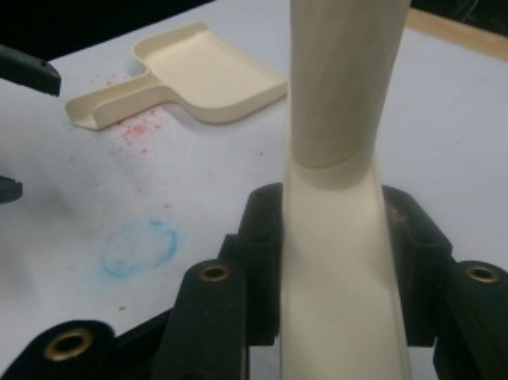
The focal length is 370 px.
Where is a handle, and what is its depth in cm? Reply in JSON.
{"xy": [103, 106], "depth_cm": 31.3}
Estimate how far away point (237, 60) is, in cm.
39.3
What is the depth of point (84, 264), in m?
0.233
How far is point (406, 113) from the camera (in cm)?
33.0
